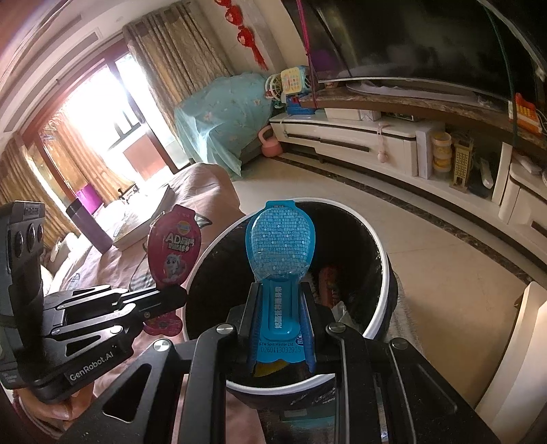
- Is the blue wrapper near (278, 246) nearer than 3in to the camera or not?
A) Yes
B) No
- B) No
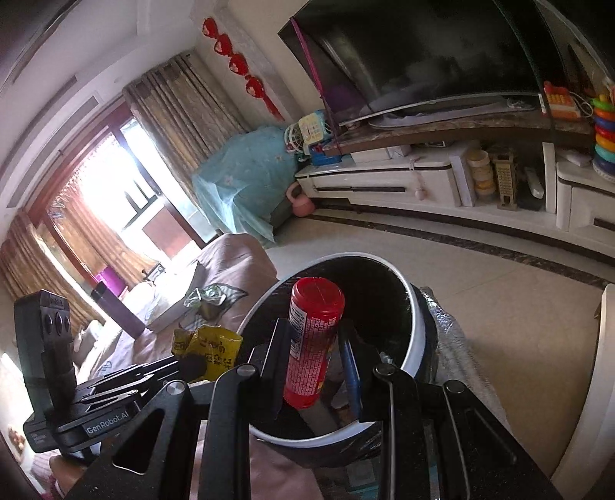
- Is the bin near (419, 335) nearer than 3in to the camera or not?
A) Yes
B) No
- B) No
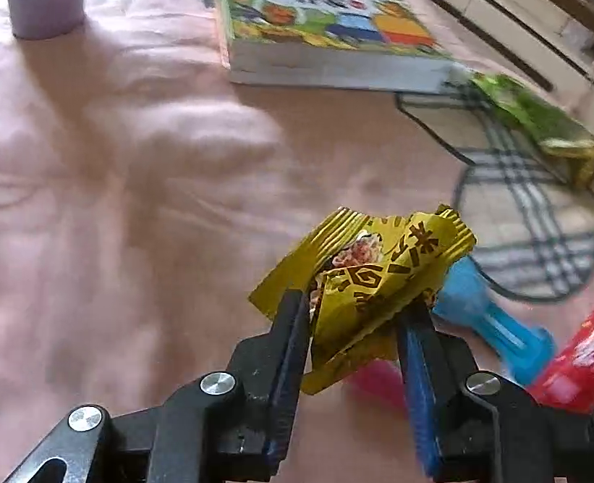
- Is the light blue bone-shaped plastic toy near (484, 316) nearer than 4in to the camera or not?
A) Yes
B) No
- B) No
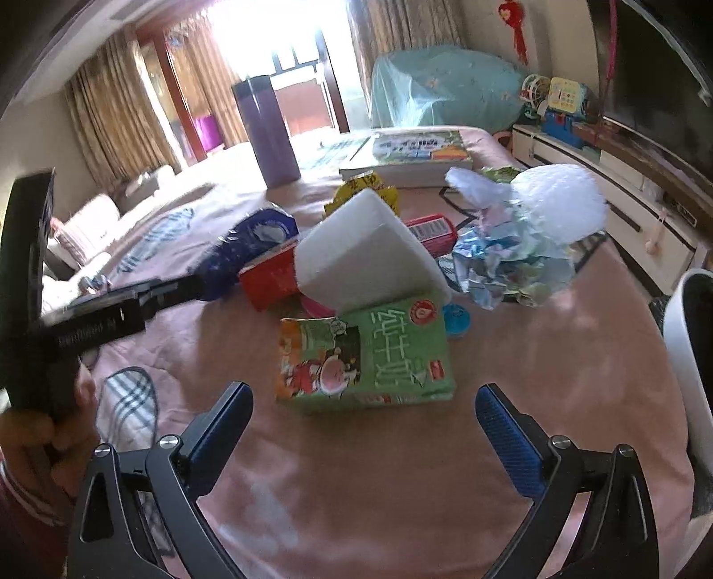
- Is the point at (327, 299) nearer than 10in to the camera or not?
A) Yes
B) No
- A) Yes
